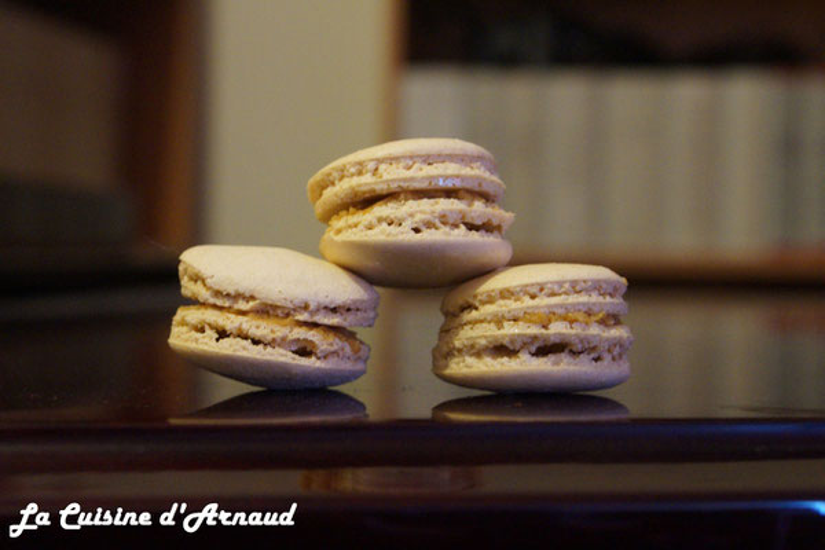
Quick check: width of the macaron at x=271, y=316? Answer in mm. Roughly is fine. approx. 40 mm
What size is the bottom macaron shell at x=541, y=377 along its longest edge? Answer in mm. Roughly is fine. approx. 39 mm
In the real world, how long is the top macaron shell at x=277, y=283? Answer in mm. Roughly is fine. approx. 42 mm
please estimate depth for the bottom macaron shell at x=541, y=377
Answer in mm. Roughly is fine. approx. 269 mm
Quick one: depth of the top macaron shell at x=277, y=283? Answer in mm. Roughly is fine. approx. 271 mm
